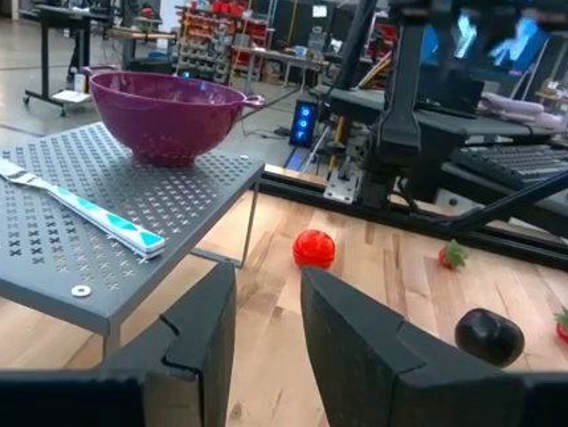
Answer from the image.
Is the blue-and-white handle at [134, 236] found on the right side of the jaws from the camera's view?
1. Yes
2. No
2
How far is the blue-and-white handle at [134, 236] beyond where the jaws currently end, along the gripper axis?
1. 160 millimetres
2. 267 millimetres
1
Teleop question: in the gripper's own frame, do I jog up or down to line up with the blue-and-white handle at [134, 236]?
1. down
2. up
1
